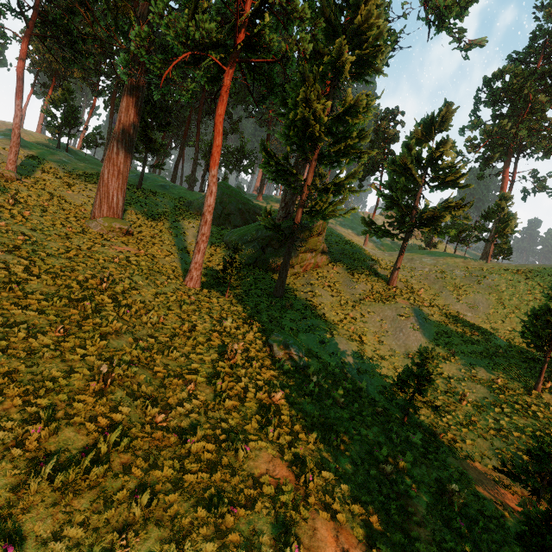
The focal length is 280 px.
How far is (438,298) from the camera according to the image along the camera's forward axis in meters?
28.7

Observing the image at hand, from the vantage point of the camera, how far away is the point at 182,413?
26.2ft

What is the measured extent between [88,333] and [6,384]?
267 cm

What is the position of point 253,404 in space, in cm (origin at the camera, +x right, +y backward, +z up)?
(-77, -932, -435)

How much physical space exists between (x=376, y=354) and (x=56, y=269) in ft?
56.8

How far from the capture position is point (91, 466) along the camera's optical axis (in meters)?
5.85

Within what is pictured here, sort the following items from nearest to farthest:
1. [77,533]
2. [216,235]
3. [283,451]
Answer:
[77,533]
[283,451]
[216,235]

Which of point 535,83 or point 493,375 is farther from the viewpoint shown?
point 535,83

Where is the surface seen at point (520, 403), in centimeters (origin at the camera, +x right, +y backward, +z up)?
(1251, -1412, -651)

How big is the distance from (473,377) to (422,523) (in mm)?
11290

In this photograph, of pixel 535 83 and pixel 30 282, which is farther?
pixel 535 83

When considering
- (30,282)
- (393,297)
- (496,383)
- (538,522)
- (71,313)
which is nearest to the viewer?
(538,522)

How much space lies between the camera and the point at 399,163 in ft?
79.5

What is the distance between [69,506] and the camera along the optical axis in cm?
515

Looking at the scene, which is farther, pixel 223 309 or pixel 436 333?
pixel 436 333

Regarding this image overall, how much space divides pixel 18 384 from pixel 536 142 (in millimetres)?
61153

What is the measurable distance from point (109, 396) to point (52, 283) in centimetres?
641

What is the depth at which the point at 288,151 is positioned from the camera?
1736cm

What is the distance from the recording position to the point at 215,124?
16.5 m

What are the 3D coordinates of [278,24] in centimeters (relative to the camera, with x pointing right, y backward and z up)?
(15, -1900, 1731)

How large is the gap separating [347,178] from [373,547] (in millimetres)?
17576

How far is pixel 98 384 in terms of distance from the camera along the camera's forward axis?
23.8 feet

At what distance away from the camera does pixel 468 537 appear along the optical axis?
774 cm
